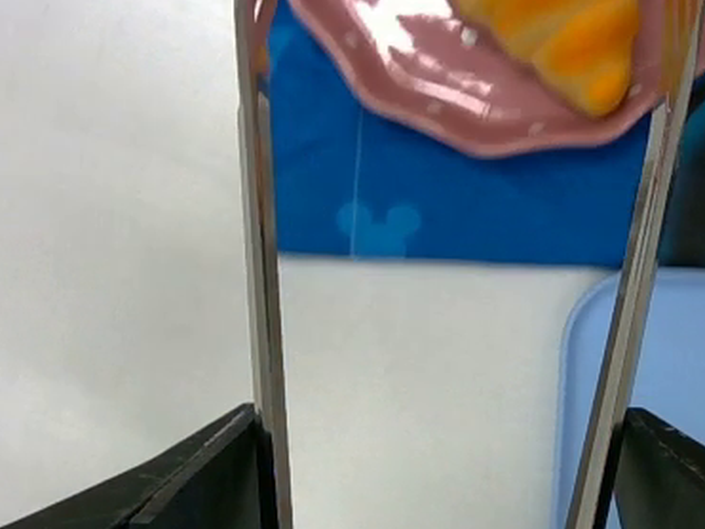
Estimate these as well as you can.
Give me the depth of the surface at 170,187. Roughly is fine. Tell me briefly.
The surface at 170,187 is at a depth of 35 cm.
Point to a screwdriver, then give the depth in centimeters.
The camera can't see the screwdriver from here.
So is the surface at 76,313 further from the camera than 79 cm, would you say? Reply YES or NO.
NO
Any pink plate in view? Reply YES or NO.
YES
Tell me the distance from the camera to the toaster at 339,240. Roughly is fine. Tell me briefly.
I don't see the toaster anywhere in the frame.
